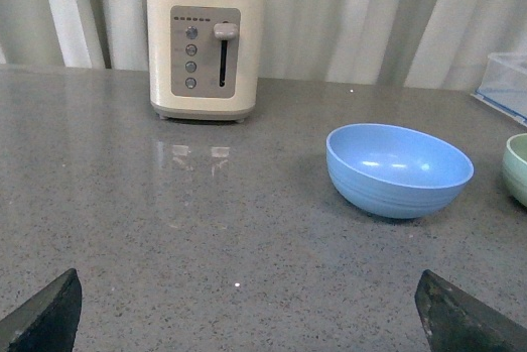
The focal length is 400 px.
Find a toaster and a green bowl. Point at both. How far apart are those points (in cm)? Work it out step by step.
Toaster: at (204, 11), depth ≈ 49.5 cm
Green bowl: at (517, 147), depth ≈ 44.3 cm
Offset across the image ≈ 39.0 cm
Depth offset = 49.5 − 44.3 = 5.2 cm
Total distance = √(offset across the image² + depth offset²) = √(39.0² + 5.2²) = 39.3 cm
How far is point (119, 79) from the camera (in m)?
0.752
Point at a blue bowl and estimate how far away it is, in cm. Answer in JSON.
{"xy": [399, 172], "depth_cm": 44.7}
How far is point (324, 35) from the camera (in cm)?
75.3
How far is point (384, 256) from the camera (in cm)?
34.7
